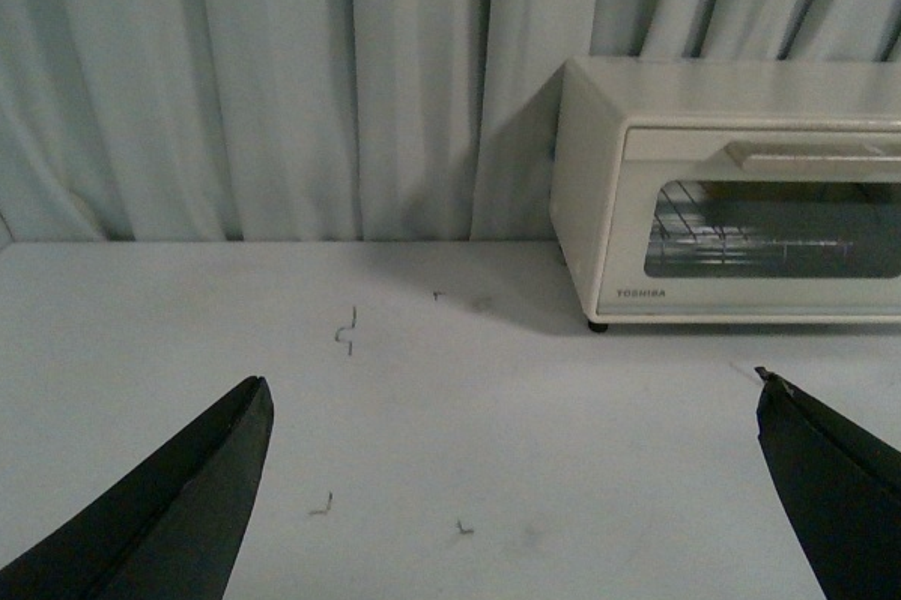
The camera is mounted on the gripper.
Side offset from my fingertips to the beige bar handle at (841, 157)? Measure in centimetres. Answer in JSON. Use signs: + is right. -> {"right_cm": 26.4}
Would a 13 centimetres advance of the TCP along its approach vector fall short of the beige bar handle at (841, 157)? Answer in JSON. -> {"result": true}
